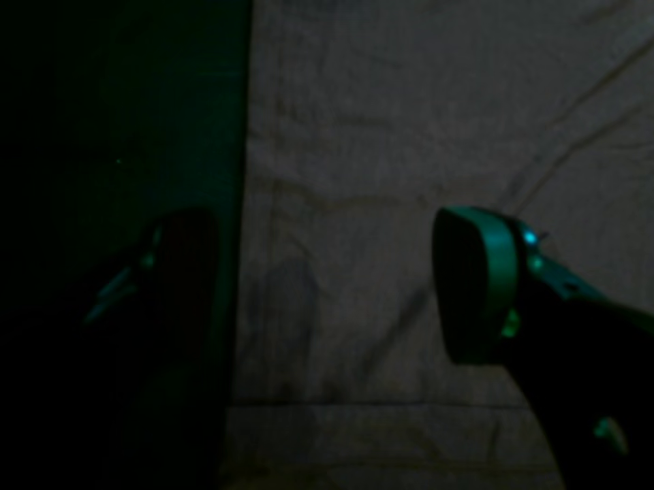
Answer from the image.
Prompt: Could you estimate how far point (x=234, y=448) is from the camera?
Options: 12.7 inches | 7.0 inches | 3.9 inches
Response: 7.0 inches

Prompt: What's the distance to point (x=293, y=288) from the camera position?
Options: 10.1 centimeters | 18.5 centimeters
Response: 18.5 centimeters

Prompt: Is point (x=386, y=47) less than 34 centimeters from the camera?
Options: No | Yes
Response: Yes

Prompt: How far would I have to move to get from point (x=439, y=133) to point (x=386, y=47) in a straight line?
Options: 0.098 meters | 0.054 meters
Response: 0.054 meters

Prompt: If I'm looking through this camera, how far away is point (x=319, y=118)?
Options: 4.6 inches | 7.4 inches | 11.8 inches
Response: 7.4 inches

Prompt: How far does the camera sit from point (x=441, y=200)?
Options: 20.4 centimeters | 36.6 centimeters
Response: 20.4 centimeters

